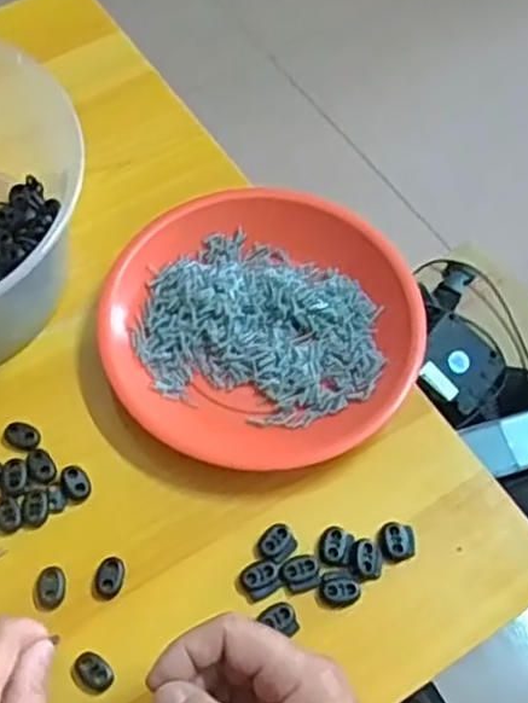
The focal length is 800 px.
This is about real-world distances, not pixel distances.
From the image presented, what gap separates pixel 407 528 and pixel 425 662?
0.235 feet

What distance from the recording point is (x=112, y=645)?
16.49 inches

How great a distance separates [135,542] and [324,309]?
185 mm

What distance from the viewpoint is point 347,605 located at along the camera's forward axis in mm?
433

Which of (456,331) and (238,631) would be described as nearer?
(238,631)

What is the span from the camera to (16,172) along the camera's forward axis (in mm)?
563

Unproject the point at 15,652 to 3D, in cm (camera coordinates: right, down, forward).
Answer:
(-11.7, 14.2, 36.7)

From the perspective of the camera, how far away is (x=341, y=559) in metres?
0.443

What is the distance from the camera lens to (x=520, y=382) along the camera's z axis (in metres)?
0.804

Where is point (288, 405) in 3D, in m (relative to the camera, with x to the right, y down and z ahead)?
(0.015, 0.033, 0.486)

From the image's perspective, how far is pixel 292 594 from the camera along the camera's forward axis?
43.3 cm

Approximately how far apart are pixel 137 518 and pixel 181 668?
0.382ft

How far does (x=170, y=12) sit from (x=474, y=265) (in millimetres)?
1303

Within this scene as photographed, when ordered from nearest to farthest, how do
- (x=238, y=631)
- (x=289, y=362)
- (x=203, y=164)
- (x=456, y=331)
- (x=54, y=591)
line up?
(x=238, y=631) → (x=54, y=591) → (x=289, y=362) → (x=203, y=164) → (x=456, y=331)

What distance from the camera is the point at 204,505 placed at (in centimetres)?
45.9

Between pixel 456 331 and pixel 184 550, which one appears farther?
pixel 456 331

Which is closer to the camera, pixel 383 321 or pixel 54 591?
pixel 54 591

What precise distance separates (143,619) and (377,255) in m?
0.263

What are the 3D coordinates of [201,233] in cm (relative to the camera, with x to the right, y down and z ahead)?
(-4.2, -7.8, 53.5)

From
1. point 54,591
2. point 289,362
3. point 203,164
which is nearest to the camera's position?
point 54,591

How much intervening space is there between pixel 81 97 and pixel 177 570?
1.164 ft

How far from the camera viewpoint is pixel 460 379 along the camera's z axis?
2.532ft

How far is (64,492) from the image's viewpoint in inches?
17.90
